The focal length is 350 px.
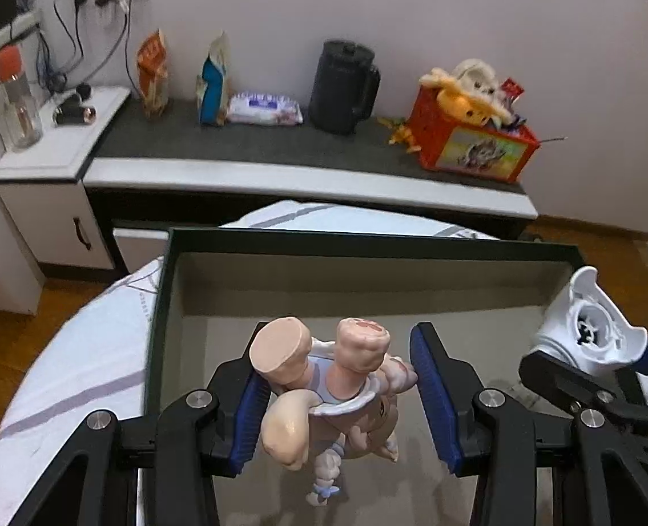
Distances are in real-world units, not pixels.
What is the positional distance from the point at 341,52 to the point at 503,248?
0.717 m

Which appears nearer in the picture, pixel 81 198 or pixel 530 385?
pixel 530 385

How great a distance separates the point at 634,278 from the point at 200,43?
92.51 inches

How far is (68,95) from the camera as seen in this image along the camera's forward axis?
70.8 centimetres

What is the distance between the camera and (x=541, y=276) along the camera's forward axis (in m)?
0.236

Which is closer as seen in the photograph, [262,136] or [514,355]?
[514,355]

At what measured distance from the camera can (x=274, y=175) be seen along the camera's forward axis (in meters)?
0.741

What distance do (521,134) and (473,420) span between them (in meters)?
1.005

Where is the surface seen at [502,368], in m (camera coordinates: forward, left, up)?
(0.210, -0.120, -0.074)

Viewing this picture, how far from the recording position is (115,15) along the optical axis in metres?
0.615

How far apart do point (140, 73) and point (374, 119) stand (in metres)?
0.668

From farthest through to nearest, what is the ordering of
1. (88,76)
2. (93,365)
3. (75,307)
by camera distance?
(75,307) > (88,76) > (93,365)

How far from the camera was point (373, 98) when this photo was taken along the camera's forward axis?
77.8 cm

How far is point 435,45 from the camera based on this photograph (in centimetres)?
80.3

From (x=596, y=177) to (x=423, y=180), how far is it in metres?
1.124

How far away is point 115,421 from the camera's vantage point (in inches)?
2.66

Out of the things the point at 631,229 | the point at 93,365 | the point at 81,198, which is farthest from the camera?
the point at 631,229

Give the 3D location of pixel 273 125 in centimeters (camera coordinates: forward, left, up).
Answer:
(85.0, 13.4, 35.0)

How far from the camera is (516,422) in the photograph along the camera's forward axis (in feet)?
0.211

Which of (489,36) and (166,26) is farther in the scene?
(489,36)

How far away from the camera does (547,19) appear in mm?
701

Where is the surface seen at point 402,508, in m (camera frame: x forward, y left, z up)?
(0.150, -0.039, -0.131)

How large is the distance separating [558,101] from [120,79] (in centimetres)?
142.5
